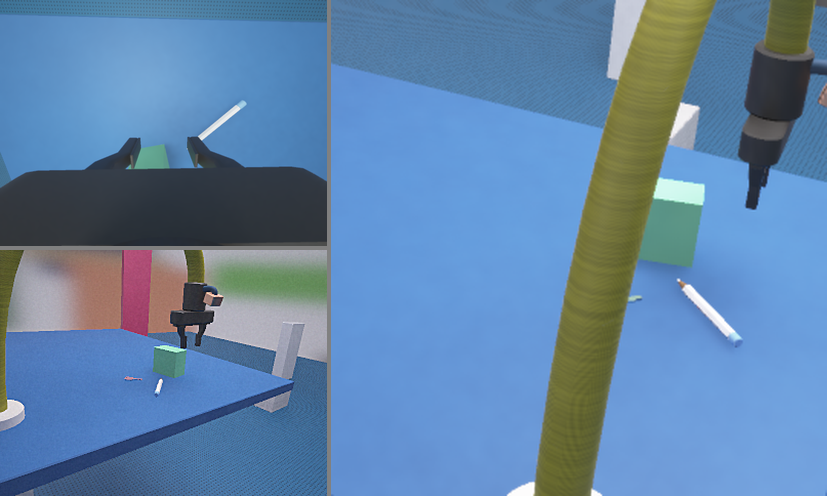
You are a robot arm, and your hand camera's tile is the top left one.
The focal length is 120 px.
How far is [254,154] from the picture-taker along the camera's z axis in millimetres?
233

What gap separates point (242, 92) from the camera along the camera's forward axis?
201mm

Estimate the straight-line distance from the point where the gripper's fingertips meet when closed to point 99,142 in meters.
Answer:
0.17

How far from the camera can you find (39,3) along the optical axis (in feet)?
2.58

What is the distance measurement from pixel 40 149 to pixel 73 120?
9.7 cm

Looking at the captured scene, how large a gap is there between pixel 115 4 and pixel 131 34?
886 millimetres

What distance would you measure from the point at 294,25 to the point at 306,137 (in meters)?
0.18

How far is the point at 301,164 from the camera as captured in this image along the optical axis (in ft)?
0.78

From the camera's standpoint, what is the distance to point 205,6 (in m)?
0.77

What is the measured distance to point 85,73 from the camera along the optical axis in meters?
0.20

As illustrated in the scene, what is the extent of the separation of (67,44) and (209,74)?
221 mm

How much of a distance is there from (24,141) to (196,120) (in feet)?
1.06

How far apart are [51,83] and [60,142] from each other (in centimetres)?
10.6

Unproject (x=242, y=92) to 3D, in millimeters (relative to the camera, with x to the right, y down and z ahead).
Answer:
(128, -49, 201)

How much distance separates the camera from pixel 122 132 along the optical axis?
22.7 cm

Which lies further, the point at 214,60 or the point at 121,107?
the point at 121,107

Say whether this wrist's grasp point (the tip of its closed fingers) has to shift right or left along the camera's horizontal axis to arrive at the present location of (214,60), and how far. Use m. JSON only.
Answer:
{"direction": "right", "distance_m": 0.077}

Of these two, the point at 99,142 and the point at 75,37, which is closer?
the point at 75,37

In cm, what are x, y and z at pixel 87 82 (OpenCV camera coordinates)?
(-12.3, -6.6, 20.3)

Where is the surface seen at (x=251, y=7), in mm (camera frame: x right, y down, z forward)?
(539, -705, 764)

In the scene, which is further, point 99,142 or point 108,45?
point 99,142

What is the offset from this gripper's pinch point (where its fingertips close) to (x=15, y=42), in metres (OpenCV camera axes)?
(-0.224, -0.140, 0.070)

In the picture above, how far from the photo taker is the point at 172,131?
0.733 feet

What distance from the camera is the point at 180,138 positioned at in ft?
0.75
